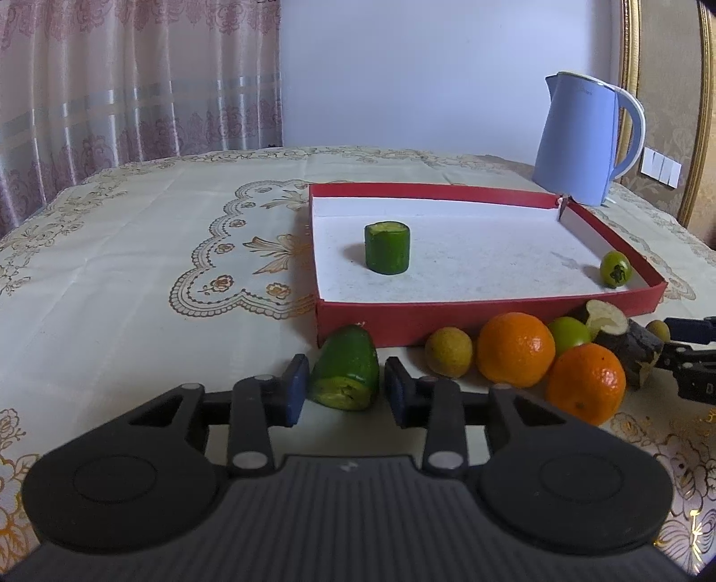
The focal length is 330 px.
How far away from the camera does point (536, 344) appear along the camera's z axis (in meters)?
0.140

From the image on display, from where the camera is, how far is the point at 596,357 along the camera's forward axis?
0.122 m

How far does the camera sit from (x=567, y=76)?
0.392m

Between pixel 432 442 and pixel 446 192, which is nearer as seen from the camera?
pixel 432 442

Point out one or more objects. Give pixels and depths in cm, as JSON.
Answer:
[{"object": "counter", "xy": [134, 291], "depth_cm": 21.5}, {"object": "upright cucumber stub", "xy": [387, 249], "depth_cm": 22.9}, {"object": "red box", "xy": [448, 320], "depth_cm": 17.0}, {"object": "small yellow fruit", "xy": [449, 352], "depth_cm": 15.7}, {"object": "green tomato", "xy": [615, 269], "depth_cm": 23.2}]

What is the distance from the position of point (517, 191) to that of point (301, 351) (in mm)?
304

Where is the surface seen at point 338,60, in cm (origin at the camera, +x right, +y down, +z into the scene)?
(-3.9, -80.6, 101.2)

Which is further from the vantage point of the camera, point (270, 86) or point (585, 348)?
point (270, 86)

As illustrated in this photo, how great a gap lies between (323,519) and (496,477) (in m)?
0.033

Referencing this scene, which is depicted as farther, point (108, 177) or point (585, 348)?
point (108, 177)

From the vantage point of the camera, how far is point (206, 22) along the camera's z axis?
2.339 feet

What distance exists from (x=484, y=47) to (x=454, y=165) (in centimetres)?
67.7

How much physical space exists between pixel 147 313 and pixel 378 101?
3.672 feet

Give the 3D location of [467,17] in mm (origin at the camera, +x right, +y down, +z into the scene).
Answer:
(386, -871, 780)

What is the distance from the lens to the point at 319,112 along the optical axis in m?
1.146

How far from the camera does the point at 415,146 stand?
43.80 inches

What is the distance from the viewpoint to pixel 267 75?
1090 millimetres

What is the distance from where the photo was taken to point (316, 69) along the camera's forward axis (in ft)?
3.457
